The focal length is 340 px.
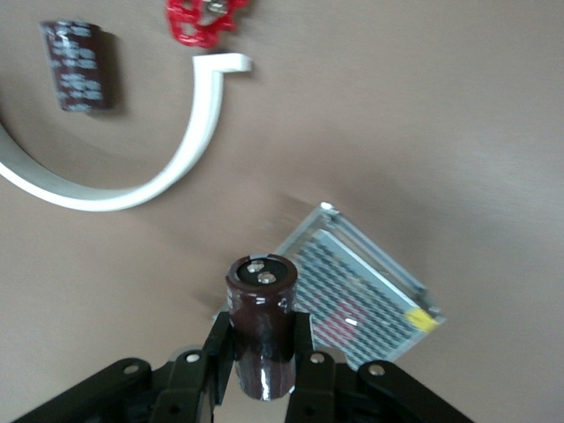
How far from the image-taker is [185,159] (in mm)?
207

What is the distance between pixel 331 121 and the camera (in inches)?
8.49

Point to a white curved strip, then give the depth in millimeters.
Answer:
[171, 175], 210 millimeters

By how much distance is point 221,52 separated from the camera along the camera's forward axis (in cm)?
20.4

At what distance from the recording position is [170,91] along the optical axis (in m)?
0.214

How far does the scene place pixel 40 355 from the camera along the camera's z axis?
291 millimetres

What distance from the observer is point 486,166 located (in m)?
0.220

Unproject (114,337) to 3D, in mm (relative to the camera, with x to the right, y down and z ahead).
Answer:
(-142, 101, 281)

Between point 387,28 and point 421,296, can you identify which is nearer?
point 387,28

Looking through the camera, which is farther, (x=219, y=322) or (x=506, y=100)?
(x=506, y=100)

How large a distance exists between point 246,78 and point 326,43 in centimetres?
5.2

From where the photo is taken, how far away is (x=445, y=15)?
0.633 feet

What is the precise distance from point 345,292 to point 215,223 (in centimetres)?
10.1

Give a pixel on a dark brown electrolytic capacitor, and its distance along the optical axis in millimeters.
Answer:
(263, 321), 138 millimeters

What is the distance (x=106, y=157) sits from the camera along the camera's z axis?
0.757ft

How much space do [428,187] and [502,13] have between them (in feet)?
0.345

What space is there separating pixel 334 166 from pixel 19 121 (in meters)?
0.211

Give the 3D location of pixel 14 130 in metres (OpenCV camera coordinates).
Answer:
(-0.182, -0.057, 0.228)

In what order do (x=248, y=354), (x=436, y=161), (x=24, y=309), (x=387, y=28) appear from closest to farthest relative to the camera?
1. (x=248, y=354)
2. (x=387, y=28)
3. (x=436, y=161)
4. (x=24, y=309)
